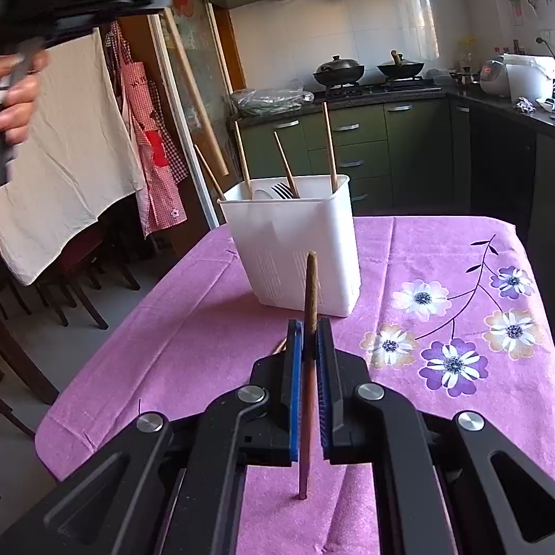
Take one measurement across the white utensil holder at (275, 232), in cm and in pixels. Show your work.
True span ~ 16.5 cm
Edges: (283, 177), (298, 310)
Apparent span = sqrt((298 - 283)**2 + (310 - 177)**2) = 134 px
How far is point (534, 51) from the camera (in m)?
1.172
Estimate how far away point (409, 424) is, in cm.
6.7
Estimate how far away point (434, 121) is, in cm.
165.2
